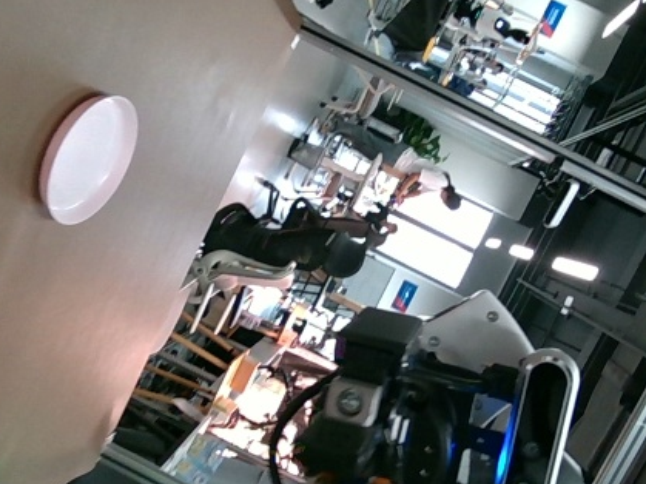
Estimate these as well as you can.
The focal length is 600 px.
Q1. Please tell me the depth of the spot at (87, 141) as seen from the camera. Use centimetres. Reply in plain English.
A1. The spot at (87, 141) lies at roughly 76.7 centimetres from the camera.

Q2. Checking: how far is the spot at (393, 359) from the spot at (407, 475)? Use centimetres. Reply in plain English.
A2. The spot at (393, 359) and the spot at (407, 475) are 12.5 centimetres apart.

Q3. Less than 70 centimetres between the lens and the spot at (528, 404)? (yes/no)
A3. Yes.

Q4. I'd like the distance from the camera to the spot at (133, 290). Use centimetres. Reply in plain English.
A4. From where the picture was taken, the spot at (133, 290) is about 117.4 centimetres away.

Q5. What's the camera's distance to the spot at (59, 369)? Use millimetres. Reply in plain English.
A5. The z-distance from the camera to the spot at (59, 369) is 1014 millimetres.

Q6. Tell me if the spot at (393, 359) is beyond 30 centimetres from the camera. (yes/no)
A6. No.

